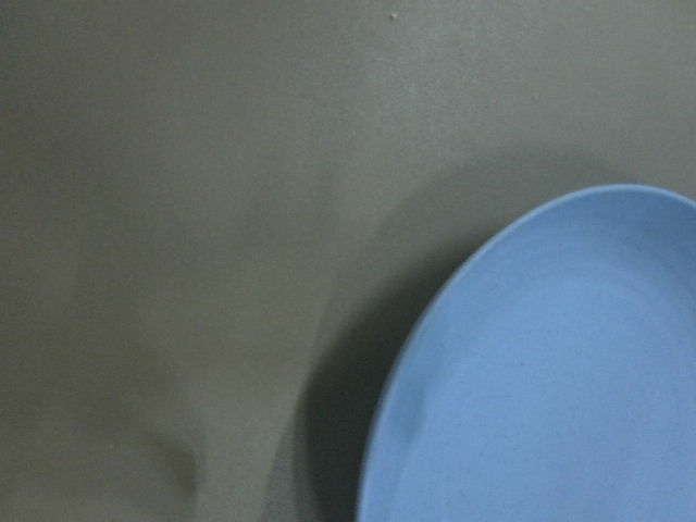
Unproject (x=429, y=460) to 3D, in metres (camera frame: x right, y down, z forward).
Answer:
(0.029, 0.071, 0.182)

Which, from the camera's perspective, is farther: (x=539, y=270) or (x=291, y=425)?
(x=539, y=270)

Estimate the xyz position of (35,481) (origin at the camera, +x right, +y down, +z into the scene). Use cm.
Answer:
(-8.6, 6.0, 13.8)

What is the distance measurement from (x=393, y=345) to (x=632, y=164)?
0.459ft

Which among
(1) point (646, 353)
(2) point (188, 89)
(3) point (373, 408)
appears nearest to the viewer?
(2) point (188, 89)

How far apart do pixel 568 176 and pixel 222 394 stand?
16.1cm

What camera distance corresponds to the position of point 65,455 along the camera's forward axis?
0.463 feet

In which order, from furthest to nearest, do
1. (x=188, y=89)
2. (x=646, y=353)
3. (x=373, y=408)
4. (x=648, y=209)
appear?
(x=646, y=353), (x=648, y=209), (x=373, y=408), (x=188, y=89)

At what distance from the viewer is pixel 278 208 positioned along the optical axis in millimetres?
164

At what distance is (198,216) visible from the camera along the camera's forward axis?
0.507 ft

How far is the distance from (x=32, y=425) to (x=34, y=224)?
0.06 metres

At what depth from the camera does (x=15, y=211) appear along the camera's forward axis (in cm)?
13.6

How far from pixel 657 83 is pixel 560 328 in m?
0.12

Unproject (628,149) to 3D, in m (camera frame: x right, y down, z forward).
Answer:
(0.124, -0.051, 0.224)

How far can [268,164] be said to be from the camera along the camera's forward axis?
0.16m

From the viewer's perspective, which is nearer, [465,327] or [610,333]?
[465,327]

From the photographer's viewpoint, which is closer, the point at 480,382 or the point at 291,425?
the point at 291,425

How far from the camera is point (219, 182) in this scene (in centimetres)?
15.7

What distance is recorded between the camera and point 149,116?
0.15 m

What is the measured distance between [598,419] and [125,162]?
0.21 metres

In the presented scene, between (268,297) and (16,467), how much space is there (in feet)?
0.27

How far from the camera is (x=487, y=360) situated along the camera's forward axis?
0.19m

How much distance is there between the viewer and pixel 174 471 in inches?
6.00
